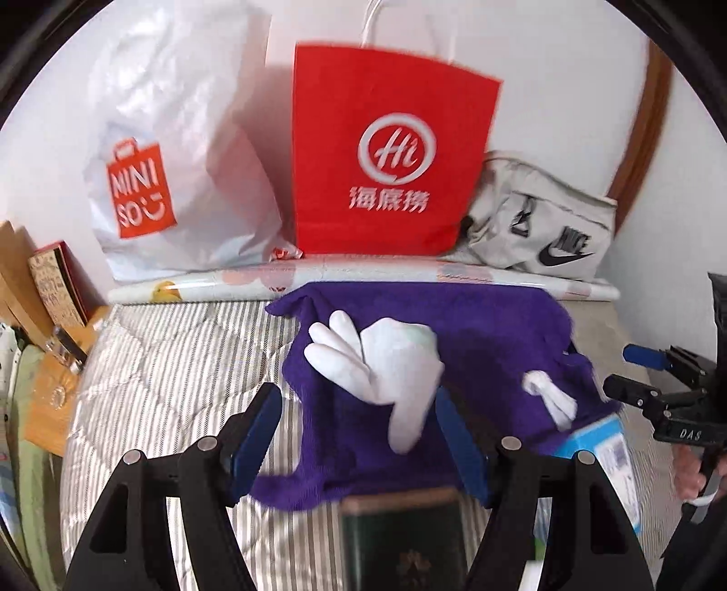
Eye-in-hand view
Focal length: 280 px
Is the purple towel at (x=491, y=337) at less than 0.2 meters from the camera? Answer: no
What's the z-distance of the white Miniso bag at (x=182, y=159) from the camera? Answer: about 18.3 centimeters
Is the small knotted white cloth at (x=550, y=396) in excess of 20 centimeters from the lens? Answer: yes
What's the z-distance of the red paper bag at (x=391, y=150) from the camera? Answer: about 26.7 centimeters
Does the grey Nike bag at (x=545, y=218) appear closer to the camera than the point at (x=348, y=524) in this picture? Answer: no
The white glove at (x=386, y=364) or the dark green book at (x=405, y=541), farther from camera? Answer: the white glove
